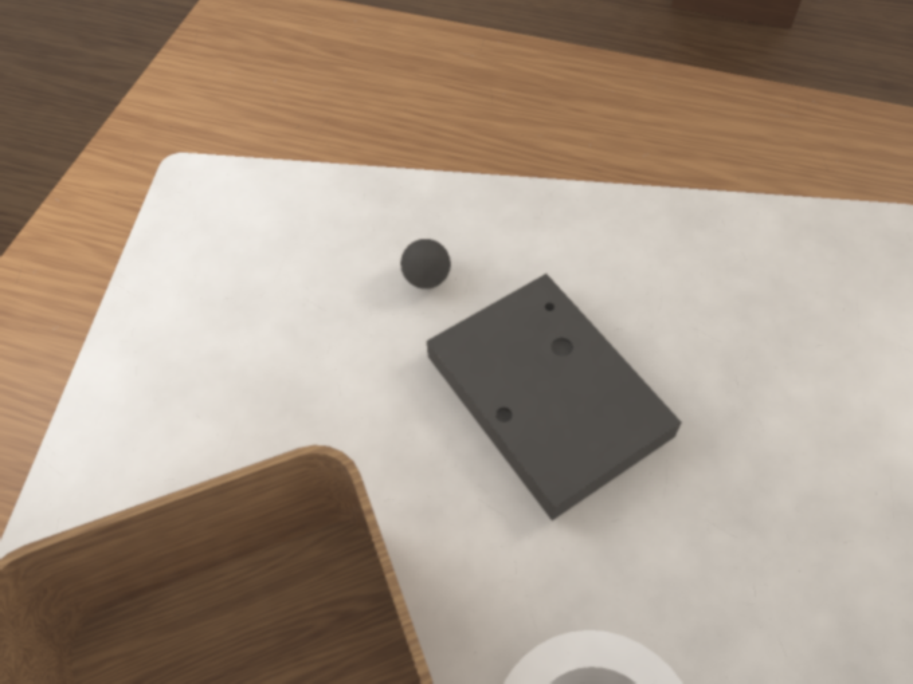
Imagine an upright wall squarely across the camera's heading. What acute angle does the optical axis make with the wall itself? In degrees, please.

32

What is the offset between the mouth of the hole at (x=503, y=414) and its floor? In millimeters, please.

5

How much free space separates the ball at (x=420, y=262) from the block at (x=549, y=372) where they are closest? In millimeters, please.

43

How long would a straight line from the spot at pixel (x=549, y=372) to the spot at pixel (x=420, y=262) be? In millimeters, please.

131

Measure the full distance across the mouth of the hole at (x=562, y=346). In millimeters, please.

16

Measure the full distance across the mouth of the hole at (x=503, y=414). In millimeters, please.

12

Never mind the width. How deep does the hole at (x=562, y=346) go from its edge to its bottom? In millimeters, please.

4

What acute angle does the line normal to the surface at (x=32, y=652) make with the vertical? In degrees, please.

90

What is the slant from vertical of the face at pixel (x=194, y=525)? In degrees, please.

0

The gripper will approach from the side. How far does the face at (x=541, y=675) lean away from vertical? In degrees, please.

90

